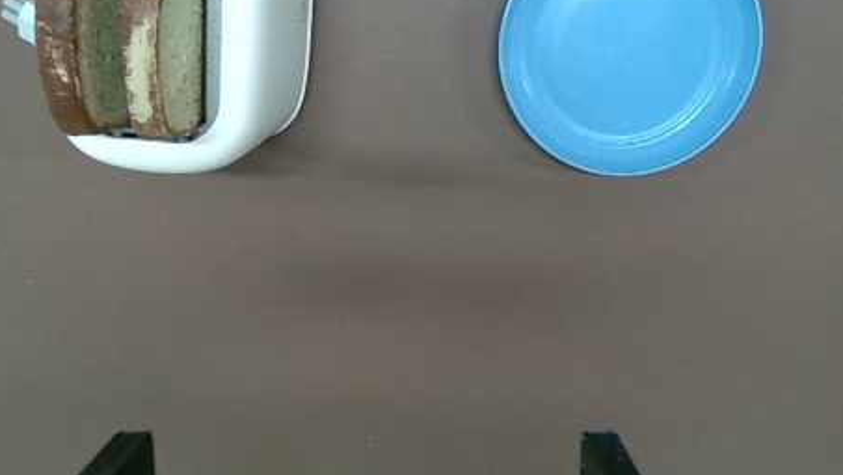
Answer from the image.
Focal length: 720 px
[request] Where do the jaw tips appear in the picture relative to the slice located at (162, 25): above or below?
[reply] The jaw tips appear below the slice located at (162, 25) in the picture.
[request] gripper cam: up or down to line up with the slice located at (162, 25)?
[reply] That's a move up.
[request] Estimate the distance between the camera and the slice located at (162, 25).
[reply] Somewhere near 35.7 cm.
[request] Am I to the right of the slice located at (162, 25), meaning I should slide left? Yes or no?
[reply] Yes
